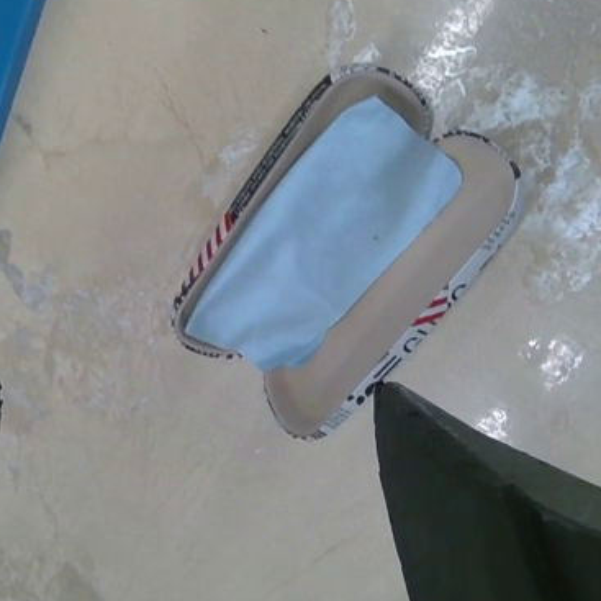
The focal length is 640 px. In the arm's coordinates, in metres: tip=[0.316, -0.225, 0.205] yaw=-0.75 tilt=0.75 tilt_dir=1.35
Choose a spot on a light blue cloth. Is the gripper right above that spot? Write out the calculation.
Light blue cloth: pixel (370, 182)
Spot straight below the gripper: (352, 263)
Offset right in the picture ≈ 0.008 m
Offset up in the picture ≈ 0.039 m
Picture right, in the arm's axes = (cos(yaw), sin(yaw)) = (cos(-0.75), sin(-0.75)) = (0.732, -0.682)
Picture up, in the arm's axes = (-sin(yaw), cos(yaw)) = (0.682, 0.732)
Move = offset right × picture right + offset up × picture up = 0.008 × (0.732, -0.682) + 0.039 × (0.682, 0.732) = (0.032, 0.023) m
Goal = tip + move = (0.316, -0.225) + (0.032, 0.023) = (0.348, -0.202) m
Distance to move = √(0.032² + 0.023²) = 0.039 m
Lined up (within 0.02 m)? 0.039 ≥ 0.02, so no
